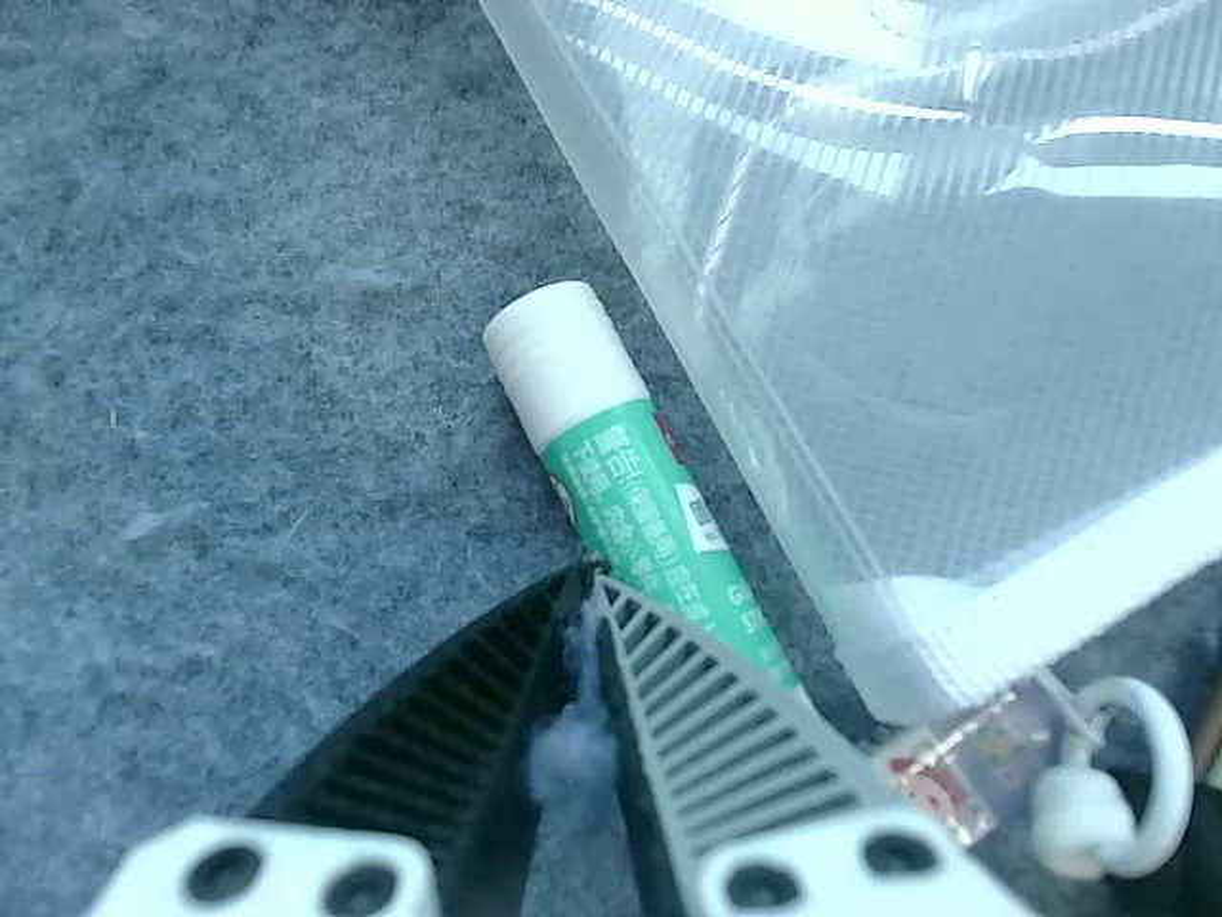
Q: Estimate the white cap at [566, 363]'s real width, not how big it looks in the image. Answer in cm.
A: 2.0
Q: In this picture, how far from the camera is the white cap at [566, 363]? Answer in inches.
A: 5.2
